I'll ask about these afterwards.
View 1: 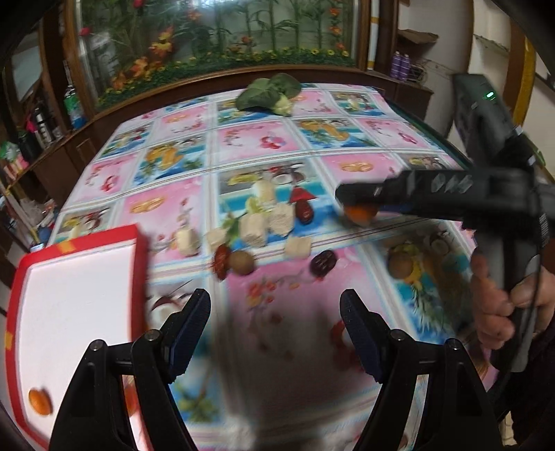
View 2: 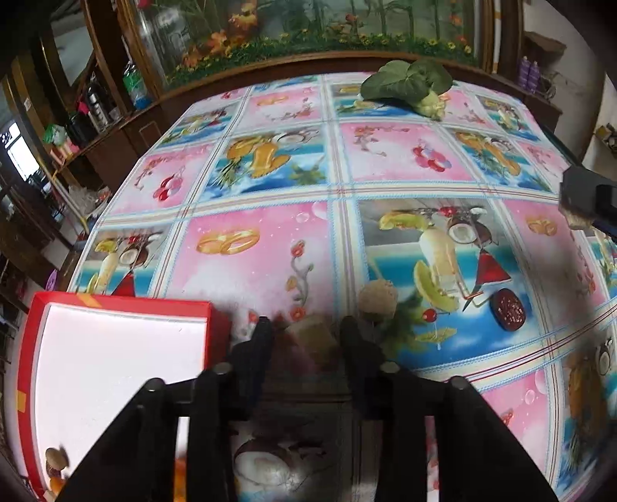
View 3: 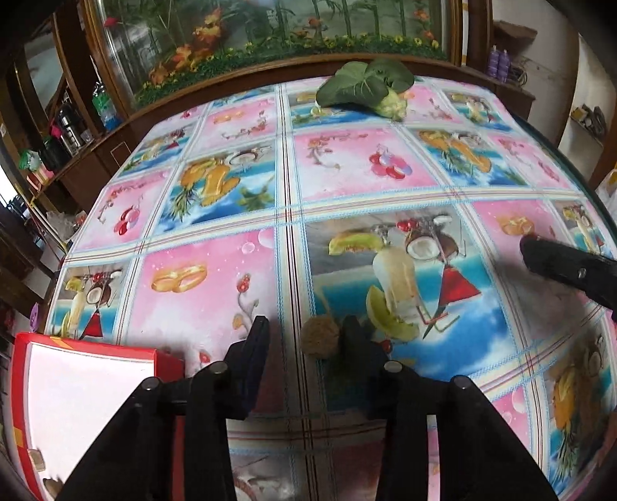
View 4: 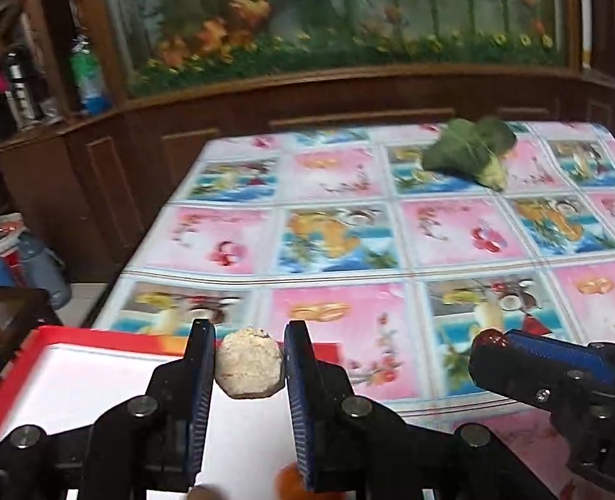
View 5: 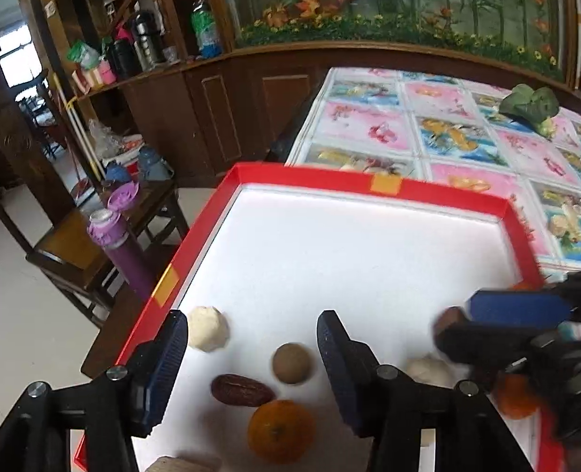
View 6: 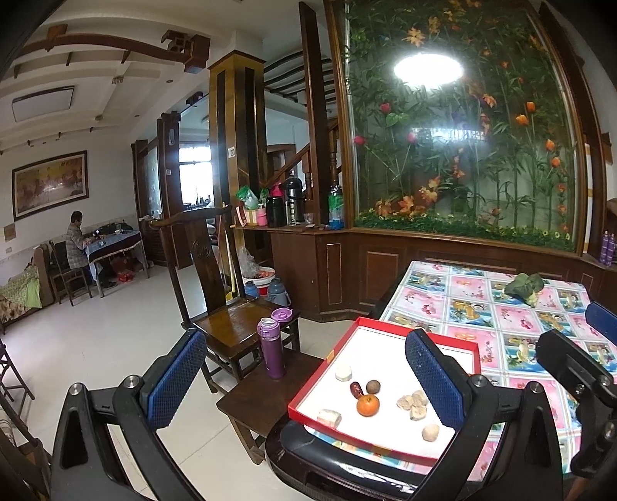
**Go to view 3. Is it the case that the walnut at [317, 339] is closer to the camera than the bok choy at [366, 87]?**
Yes.

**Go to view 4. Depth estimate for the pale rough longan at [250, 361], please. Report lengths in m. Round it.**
0.11m.

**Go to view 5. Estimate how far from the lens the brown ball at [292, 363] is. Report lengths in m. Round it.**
0.14m.

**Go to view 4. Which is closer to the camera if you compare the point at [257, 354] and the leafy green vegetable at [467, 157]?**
The point at [257, 354].

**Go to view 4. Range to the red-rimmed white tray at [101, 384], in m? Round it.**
0.27m.

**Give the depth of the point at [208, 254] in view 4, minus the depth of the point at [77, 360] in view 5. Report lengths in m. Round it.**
-0.46m.

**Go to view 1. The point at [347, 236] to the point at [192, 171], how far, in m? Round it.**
0.22m.

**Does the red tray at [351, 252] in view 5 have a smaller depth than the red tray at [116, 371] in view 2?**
No.

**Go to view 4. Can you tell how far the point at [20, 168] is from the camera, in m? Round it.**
1.26m.

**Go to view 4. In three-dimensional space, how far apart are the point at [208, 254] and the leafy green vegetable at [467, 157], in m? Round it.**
0.36m.

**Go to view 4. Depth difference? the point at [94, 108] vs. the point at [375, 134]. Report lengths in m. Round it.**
0.63m.

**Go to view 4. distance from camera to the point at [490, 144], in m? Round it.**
0.49m.

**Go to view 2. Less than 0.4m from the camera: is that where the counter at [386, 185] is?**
Yes.

